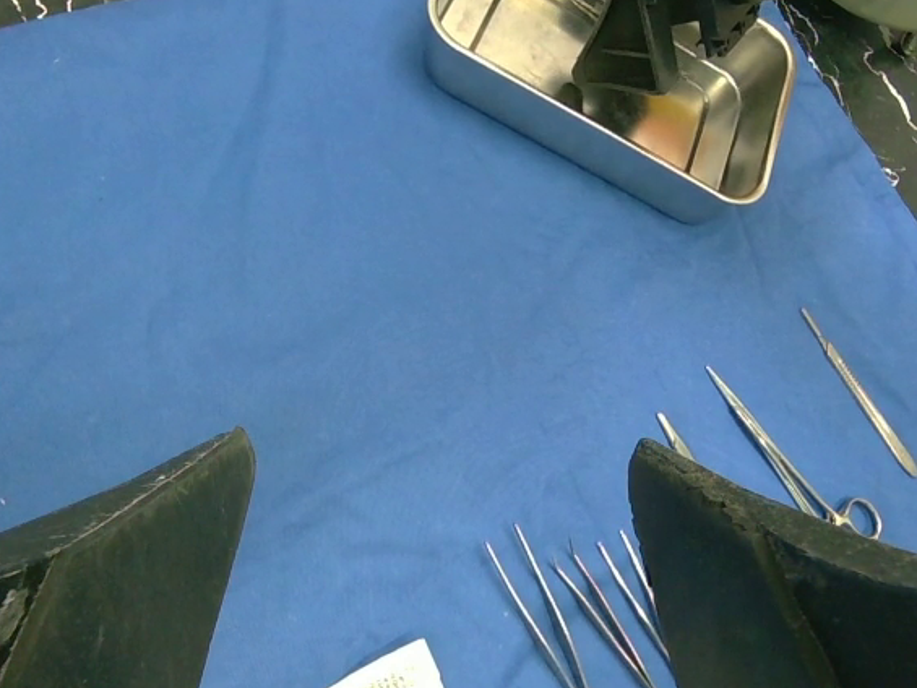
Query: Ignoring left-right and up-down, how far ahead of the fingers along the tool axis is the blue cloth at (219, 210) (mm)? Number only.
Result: 206
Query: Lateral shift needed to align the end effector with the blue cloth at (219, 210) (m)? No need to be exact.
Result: 0.12 left
